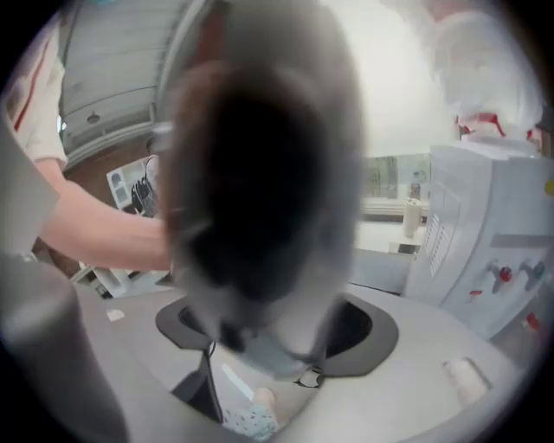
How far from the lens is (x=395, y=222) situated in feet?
2.050

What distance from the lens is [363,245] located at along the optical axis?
1.941 feet

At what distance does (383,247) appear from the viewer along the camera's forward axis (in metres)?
0.523

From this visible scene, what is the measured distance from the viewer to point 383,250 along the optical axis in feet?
1.656

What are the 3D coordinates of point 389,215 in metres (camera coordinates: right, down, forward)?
(0.708, -0.017, 0.653)

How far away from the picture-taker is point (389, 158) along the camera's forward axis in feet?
1.913

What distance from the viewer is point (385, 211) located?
68.6 cm

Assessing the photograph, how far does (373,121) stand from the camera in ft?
1.675

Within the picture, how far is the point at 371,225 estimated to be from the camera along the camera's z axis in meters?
0.711

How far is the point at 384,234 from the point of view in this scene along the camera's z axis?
0.594 metres
